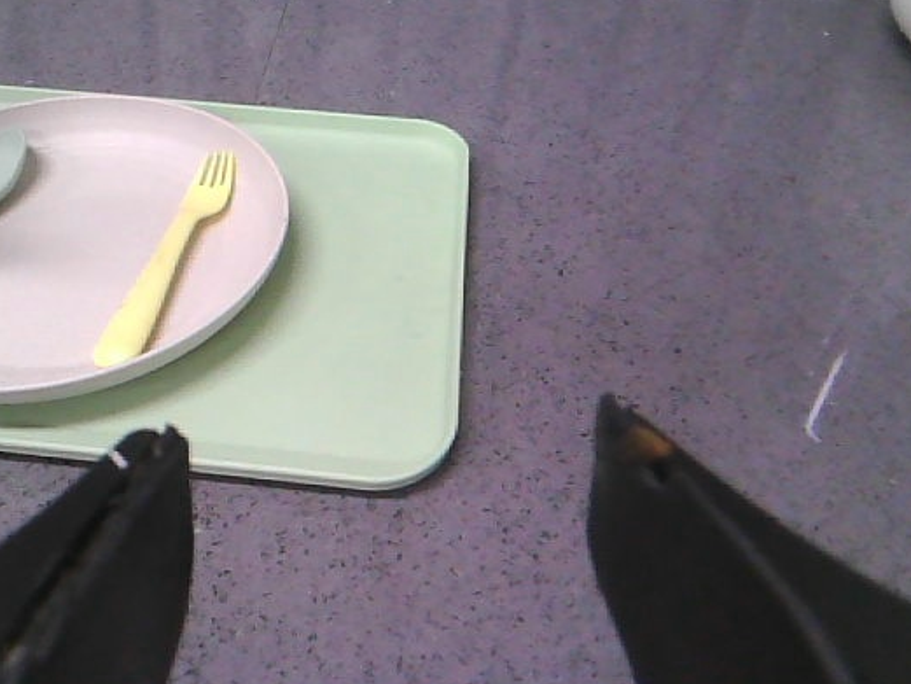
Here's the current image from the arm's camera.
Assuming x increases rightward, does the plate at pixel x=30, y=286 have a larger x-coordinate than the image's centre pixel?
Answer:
No
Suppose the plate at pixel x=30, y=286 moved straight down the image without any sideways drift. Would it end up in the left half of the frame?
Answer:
Yes
